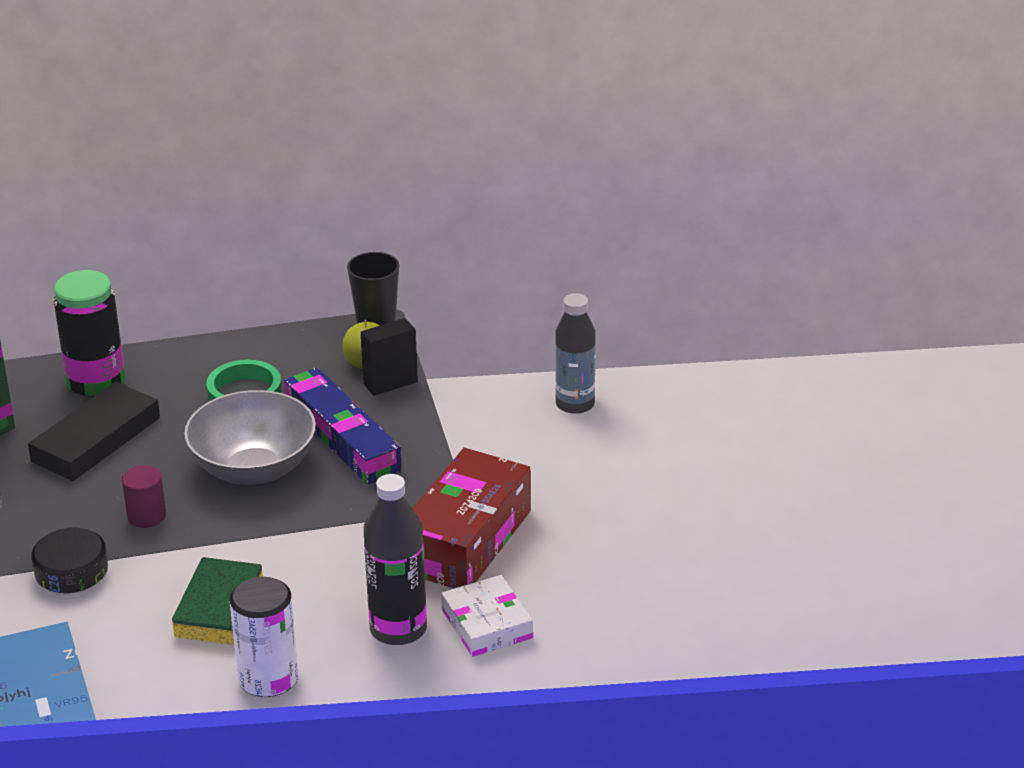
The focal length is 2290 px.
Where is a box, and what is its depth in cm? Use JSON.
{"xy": [94, 431], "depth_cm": 284.0}
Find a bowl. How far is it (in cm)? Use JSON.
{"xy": [250, 436], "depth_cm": 286.1}
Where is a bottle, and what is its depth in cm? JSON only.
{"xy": [575, 357], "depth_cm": 286.1}
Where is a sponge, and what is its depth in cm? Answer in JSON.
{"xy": [211, 600], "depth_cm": 258.3}
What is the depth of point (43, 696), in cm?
248.5
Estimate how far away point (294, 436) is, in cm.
284.3
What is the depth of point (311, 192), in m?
3.210
